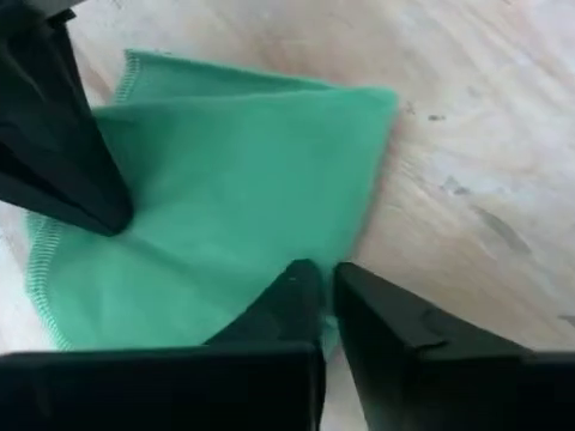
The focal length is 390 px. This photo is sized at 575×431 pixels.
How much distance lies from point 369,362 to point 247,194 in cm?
6.0

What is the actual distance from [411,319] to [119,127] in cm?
11.6

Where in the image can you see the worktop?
(526, 157)

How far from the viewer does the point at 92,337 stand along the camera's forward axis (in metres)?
0.13

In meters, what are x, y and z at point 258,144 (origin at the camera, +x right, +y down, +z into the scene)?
(-0.009, -0.021, 0.122)

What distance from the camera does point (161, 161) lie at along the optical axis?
0.13 meters

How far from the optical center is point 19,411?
0.04 metres

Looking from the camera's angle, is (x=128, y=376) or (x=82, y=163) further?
(x=82, y=163)

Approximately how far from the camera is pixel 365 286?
9.3cm

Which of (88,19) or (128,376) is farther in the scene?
(88,19)

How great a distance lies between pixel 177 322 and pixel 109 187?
48mm

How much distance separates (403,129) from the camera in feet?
0.39

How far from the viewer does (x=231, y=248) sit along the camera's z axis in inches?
4.74

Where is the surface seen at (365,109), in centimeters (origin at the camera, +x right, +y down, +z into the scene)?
(2.2, -3.0, 11.4)

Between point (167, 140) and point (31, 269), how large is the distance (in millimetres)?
74

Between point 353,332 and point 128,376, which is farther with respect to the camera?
point 353,332

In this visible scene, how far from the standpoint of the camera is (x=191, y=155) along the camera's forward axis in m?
0.13

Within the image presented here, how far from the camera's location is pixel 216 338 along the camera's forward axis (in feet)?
0.21
